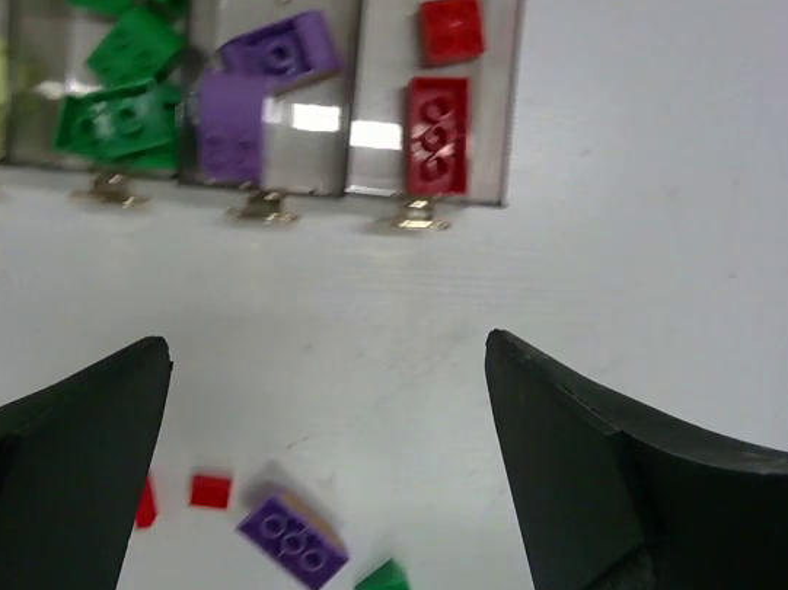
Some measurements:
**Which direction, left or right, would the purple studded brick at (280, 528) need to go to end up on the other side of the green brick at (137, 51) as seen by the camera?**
left

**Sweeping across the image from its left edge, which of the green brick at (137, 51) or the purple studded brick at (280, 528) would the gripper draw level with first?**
the green brick

